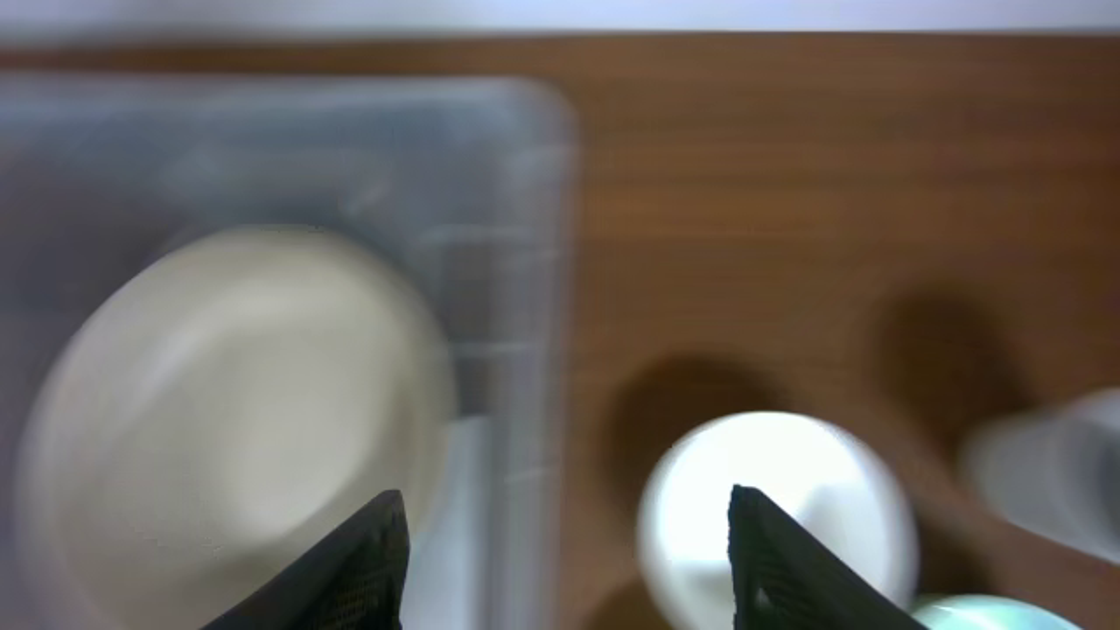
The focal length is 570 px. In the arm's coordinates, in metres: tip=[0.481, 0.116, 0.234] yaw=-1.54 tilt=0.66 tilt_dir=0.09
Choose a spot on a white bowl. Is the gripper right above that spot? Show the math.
White bowl: pixel (247, 403)
Going straight down, the gripper lands at: (573, 468)
Error right in the picture ≈ -0.182 m
Error up in the picture ≈ 0.034 m
Picture right, in the arm's axes = (cos(yaw), sin(yaw)) = (cos(-1.54), sin(-1.54)) = (0.031, -1.000)
Picture up, in the arm's axes = (-sin(yaw), cos(yaw)) = (1.000, 0.031)
Move = error right * picture right + error up * picture up = -0.182 * (0.031, -1.000) + 0.034 * (1.000, 0.031) = (0.028, 0.183) m
Goal = tip + move = (0.481, 0.116) + (0.028, 0.183) = (0.509, 0.299) m
Distance to move = sqrt(0.028^2 + 0.183^2) = 0.185 m
Lined up (within 0.02 m)? 0.185 >= 0.02, so no
